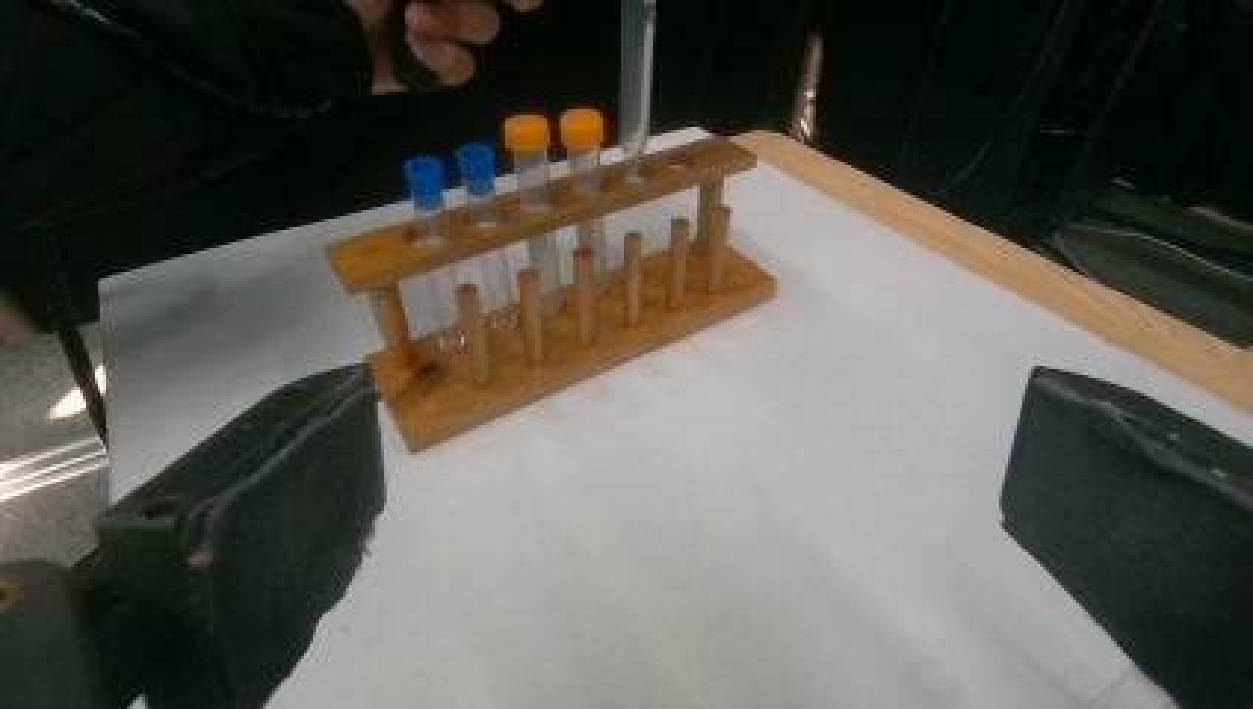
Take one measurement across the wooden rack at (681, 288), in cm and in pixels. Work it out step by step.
Actual size ≈ 19.7 cm
Edge pixels: (386, 342), (729, 212)
Size in the image = √((729 - 386)² + (342 - 212)²) = 367 px
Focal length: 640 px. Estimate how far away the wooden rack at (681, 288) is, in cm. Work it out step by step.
Depth = focal length · actual size / size in the image = 640 · 19.7 / 367 = 34.4 cm
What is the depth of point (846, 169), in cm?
60.6
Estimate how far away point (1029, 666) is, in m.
0.233
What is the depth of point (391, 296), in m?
0.307
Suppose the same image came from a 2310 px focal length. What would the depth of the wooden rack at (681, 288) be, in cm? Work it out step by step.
Depth = focal length · actual size / size in the image = 2310 · 19.7 / 367 = 124.0 cm
